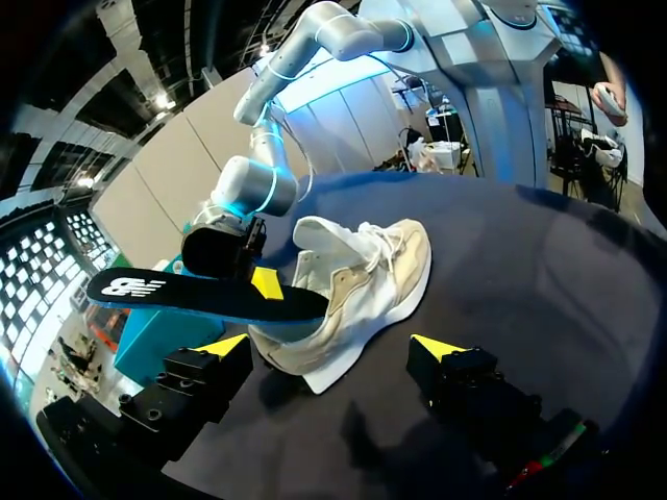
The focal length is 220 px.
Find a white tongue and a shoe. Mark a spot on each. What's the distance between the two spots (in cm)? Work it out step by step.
White tongue: at (318, 234), depth ≈ 23.8 cm
Shoe: at (371, 271), depth ≈ 23.7 cm
Difference in the image plane ≈ 7.0 cm
Depth difference = 23.8 - 23.7 = 0.1 cm
Straight-line distance = sqrt(difference in the image plane^2 + depth difference^2) = sqrt(7.0^2 + 0.1^2) = 7.0 cm
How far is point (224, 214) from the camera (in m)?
0.345
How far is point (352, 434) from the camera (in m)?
0.181
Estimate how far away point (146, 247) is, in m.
1.870
